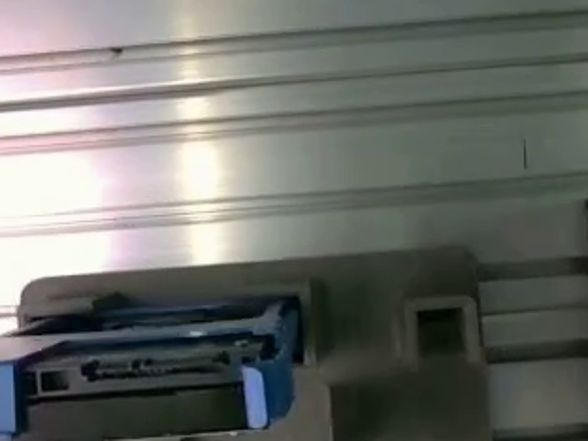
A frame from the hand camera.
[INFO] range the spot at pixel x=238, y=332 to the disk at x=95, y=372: 5cm.
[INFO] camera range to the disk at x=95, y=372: 21cm.
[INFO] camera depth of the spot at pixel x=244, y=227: 37cm.
